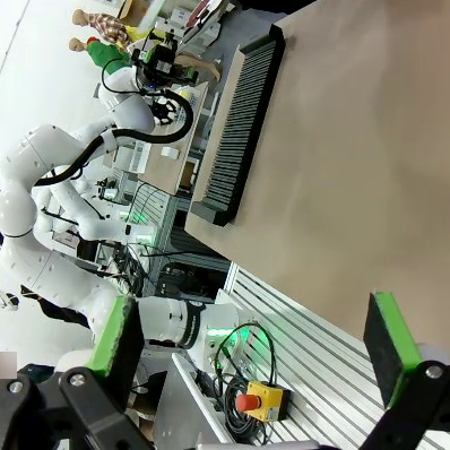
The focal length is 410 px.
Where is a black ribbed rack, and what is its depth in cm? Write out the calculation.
Pixel: (217, 207)
Edges: (210, 221), (271, 26)
Apparent size = √((271 − 210)² + (221 − 26)²) = 204 px
Real size ≈ 47.9 cm
Depth = focal length × real size / apparent size = 410 × 47.9 / 204 = 96.3 cm
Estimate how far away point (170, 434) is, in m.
1.115
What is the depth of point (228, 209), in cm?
89.6
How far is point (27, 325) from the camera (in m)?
4.465
